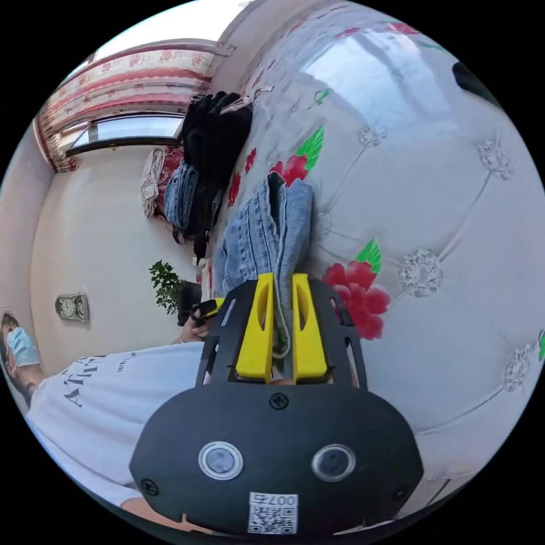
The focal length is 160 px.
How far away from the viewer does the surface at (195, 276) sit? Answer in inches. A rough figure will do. Approximately 63 inches.
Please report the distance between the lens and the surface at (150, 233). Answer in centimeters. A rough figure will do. Approximately 131 centimeters.
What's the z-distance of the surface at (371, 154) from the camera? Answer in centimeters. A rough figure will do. Looks like 10 centimeters.
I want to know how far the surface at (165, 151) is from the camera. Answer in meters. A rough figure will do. 0.99 meters from the camera.
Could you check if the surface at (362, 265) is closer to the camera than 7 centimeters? No
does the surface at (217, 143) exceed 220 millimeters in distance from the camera Yes
